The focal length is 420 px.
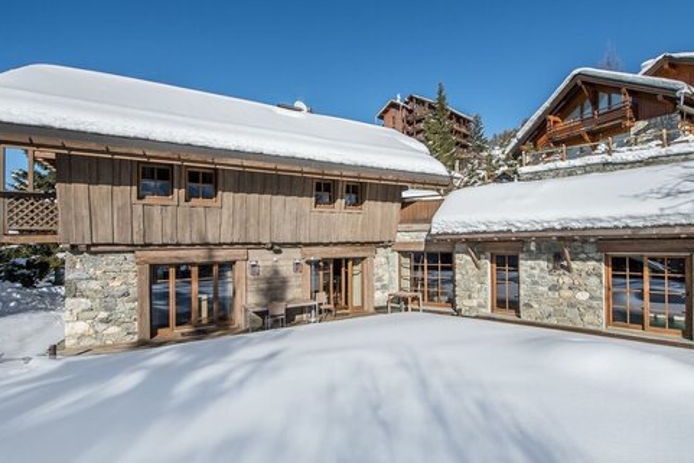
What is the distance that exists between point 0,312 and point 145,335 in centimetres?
1026

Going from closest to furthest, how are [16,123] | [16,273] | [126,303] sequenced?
[16,123] < [126,303] < [16,273]

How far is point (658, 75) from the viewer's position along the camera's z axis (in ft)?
74.0

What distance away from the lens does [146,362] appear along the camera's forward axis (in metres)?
6.73

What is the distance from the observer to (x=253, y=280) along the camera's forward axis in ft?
36.9

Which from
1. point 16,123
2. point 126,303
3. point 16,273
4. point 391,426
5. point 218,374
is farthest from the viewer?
point 16,273

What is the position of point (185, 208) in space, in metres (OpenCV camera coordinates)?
(-3.68, -0.54, 10.04)

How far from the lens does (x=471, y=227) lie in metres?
11.4

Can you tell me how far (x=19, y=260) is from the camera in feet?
65.1

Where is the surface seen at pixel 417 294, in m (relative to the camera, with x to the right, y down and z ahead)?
(2.13, 1.89, 12.56)

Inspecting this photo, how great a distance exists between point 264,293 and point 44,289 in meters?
14.1

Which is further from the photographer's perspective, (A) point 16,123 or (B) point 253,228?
(B) point 253,228

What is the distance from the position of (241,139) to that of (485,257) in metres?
7.08

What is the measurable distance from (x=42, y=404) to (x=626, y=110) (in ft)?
72.1

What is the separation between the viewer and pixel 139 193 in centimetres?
962

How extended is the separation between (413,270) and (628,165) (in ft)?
25.7

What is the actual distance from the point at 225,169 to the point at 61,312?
33.5 ft

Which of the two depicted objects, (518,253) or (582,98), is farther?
(582,98)

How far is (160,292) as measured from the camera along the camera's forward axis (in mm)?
14629

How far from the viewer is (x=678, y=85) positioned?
1576 centimetres

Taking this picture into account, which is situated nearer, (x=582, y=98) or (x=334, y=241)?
(x=334, y=241)

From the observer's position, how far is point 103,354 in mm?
8936

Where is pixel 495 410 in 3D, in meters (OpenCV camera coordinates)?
(1.56, 1.87, 4.36)
